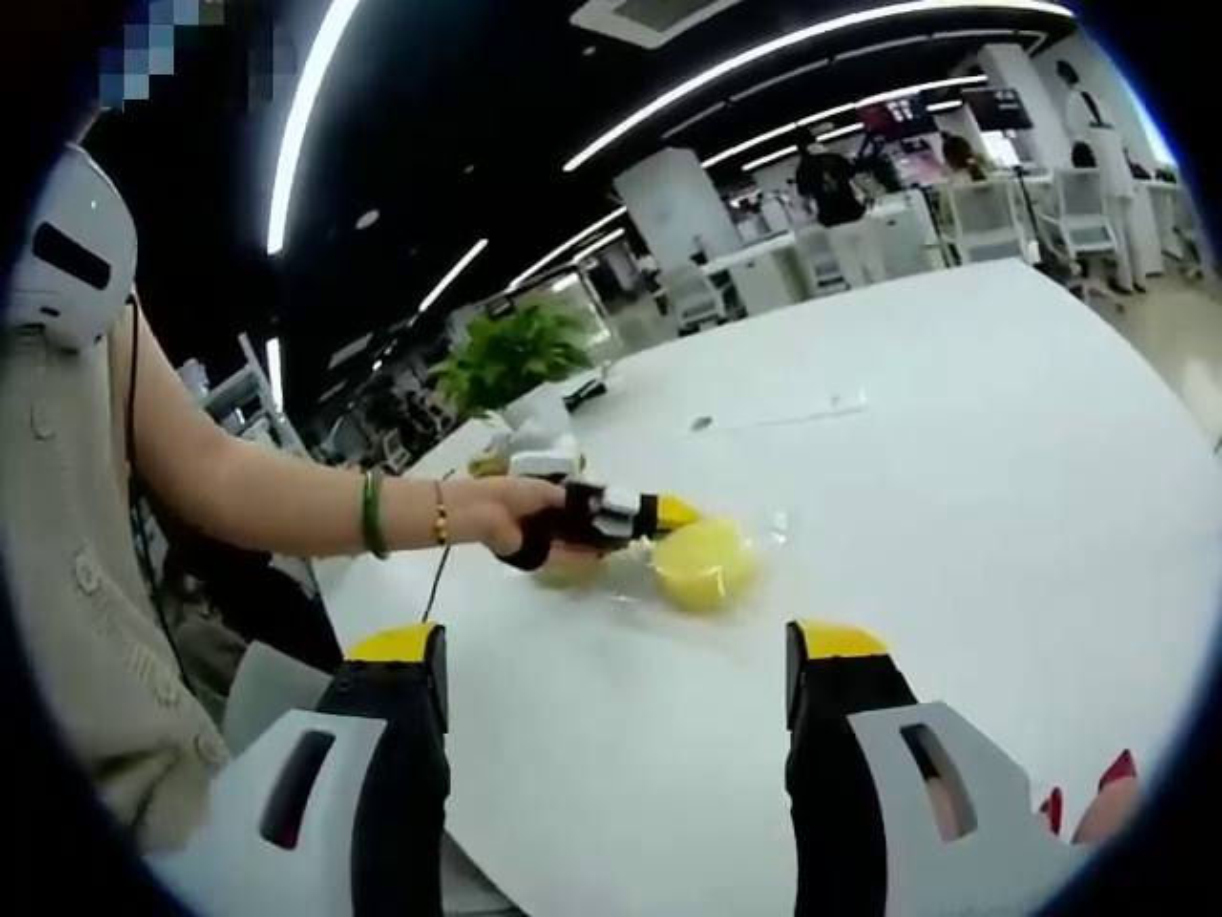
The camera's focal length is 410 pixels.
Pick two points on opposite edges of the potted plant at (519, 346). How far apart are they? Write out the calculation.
True size ≈ 26.3 cm
Edges: (494, 412), (536, 305)
Apparent size = √((536 - 494)² + (412 - 305)²) = 115 px
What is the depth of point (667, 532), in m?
0.370
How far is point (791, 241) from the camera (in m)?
2.741
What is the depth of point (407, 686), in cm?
7.2
